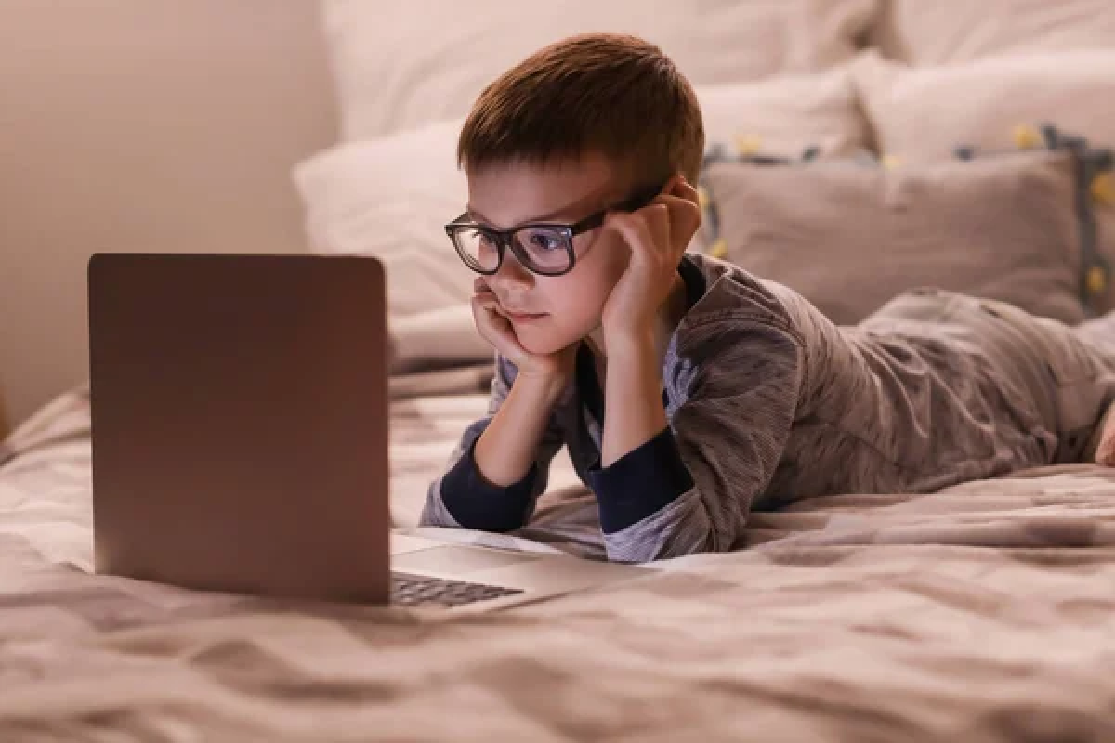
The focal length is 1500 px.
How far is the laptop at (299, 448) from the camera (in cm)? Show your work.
Edges: (95, 560), (632, 570)
Real span ≈ 35.3 cm
Apparent span = sqrt((632 - 95)^2 + (570 - 560)^2) = 537 px
Distance from the camera = focal length * real span / apparent span = 1500 * 35.3 / 537 = 98.6 cm
